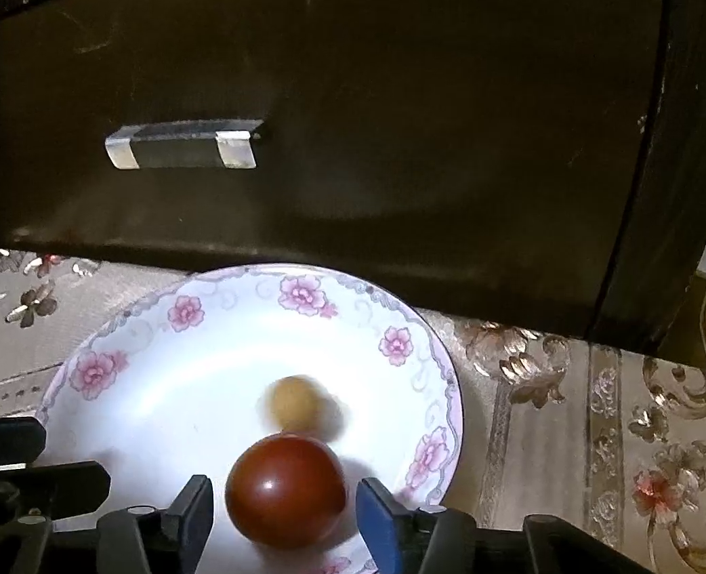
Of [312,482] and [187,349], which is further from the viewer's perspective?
[187,349]

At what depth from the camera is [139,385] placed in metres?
0.223

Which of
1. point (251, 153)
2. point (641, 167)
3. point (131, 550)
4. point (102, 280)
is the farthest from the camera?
point (102, 280)

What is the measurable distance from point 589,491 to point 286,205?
20.2 centimetres

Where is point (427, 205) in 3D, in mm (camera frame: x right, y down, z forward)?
(37, -40, 242)

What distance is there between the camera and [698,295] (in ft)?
1.935

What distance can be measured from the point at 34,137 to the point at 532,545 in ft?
1.117

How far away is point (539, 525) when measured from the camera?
82 millimetres

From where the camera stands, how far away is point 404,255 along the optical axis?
26.3 cm

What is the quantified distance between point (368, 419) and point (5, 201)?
319 millimetres

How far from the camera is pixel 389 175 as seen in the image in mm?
238

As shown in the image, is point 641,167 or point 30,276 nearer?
point 641,167

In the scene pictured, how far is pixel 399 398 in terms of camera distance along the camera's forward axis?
20.6 cm

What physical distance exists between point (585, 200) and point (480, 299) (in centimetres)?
8.0

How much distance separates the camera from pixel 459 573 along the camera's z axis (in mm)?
68

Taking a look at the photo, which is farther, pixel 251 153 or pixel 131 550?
pixel 251 153

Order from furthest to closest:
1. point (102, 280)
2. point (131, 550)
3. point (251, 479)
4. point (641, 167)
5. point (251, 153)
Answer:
point (102, 280) → point (251, 153) → point (641, 167) → point (251, 479) → point (131, 550)

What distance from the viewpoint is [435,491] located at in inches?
5.94

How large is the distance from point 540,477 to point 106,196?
0.952 feet

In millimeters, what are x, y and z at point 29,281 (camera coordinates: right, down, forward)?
(-229, -11, 307)

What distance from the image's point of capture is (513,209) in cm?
23.0

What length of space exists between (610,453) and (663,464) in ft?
0.095

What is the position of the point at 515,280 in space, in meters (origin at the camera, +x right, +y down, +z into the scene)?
(0.085, -0.005, 0.252)
